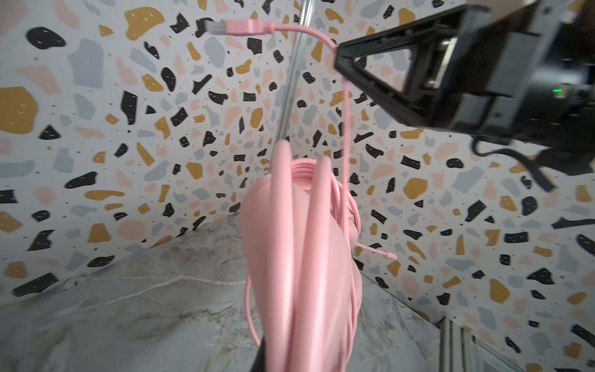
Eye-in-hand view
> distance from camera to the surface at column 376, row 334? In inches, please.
Roughly 20.8 in.
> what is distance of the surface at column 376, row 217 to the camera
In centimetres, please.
69.5 cm.
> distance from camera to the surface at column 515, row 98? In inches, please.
Somewhere near 4.4 in.
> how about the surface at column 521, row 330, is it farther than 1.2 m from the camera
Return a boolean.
False
